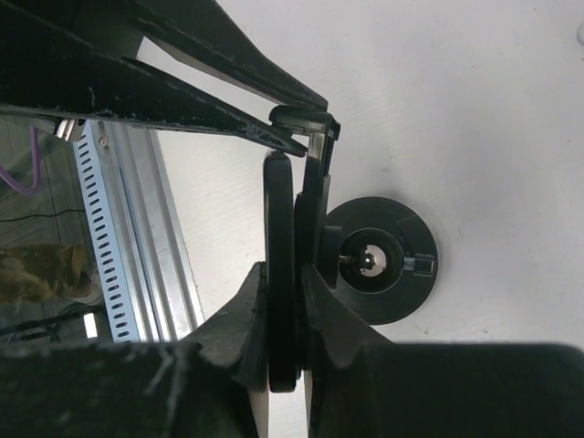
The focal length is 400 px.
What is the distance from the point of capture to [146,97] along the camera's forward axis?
112 mm

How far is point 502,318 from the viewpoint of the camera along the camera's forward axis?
320 millimetres

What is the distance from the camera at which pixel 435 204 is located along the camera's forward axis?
0.34 metres

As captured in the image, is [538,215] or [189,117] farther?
[538,215]

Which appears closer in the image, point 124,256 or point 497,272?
point 497,272

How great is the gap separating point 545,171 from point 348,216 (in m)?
0.16

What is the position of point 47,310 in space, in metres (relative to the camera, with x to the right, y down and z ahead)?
(-0.815, 0.306, 1.305)

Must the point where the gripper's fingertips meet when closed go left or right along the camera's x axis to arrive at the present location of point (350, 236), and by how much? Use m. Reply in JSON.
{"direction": "right", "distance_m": 0.052}

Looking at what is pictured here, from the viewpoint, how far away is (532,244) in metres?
0.32

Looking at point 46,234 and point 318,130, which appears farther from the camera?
point 46,234

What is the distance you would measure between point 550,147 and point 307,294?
30.4 cm

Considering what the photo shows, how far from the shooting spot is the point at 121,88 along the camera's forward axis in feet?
0.35

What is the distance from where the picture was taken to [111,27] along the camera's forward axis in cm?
10.5

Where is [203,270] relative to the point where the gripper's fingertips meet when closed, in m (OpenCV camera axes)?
(-0.093, 0.036, 0.271)

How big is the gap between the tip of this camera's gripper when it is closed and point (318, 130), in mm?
54

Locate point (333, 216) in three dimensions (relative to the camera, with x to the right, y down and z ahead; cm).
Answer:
(3.7, -0.2, 35.4)

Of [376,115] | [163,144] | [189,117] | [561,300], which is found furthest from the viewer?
[163,144]

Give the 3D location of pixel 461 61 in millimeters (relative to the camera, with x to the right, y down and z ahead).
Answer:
(149, -139, 346)

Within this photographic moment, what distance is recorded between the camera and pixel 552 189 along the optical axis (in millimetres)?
314

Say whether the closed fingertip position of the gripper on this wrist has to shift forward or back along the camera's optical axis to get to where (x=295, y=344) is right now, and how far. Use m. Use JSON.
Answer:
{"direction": "back", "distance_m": 0.040}

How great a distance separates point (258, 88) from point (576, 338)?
12.45 inches

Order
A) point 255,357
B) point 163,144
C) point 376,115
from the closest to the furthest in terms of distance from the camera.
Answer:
point 255,357, point 376,115, point 163,144

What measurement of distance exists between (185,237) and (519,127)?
0.34 metres

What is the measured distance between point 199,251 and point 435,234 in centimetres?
24.0

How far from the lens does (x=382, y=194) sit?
361mm

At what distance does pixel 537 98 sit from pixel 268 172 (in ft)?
1.02

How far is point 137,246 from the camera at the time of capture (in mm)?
454
